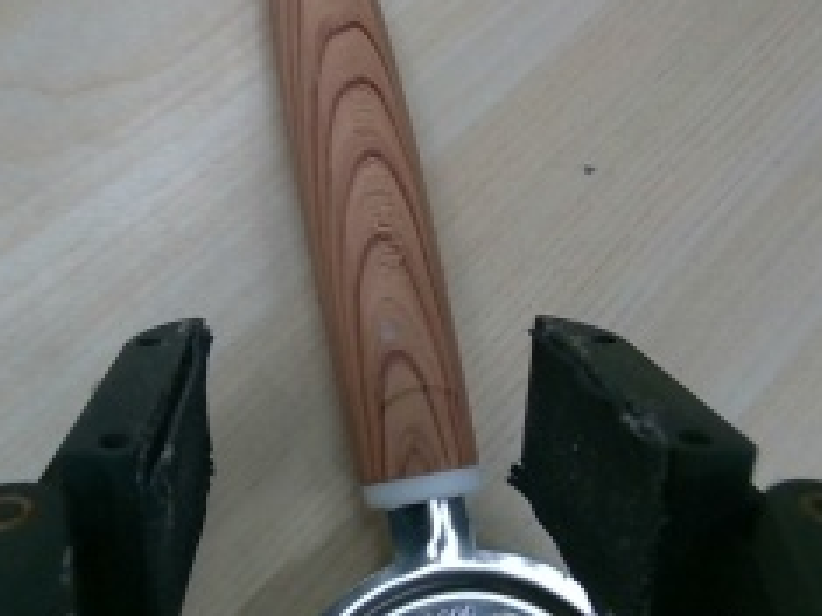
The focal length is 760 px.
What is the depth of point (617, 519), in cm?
7.9
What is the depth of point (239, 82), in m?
0.149
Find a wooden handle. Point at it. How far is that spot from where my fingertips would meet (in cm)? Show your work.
Where the fingertips would meet: at (372, 372), depth ≈ 11.4 cm
Wooden handle: at (372, 239), depth ≈ 12.9 cm
Forward = object depth − fingertip depth = 12.9 − 11.4 = 1.5 cm
Right of the fingertips ≈ 0.1 cm
Down from the fingertips ≈ -2.1 cm
Straight-line distance = √(forward² + right² + down²) = √(1.5² + 0.1² + (-2.1)²) = 2.6 cm
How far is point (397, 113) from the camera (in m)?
0.136
